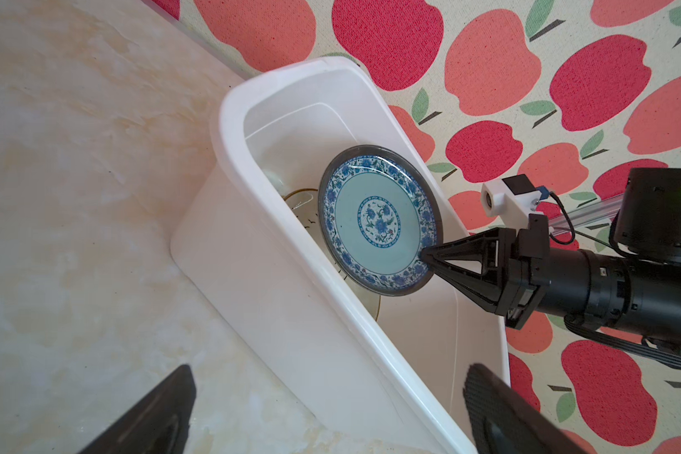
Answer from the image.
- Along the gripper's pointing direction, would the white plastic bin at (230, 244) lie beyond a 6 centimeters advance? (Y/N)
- Y
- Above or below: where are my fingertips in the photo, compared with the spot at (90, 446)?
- Above
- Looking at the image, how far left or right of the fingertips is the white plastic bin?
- Left 7.4 centimeters
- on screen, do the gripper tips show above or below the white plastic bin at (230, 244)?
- Below
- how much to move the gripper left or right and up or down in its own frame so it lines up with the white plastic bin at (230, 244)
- Left 7.4 centimeters, down 2.0 centimeters
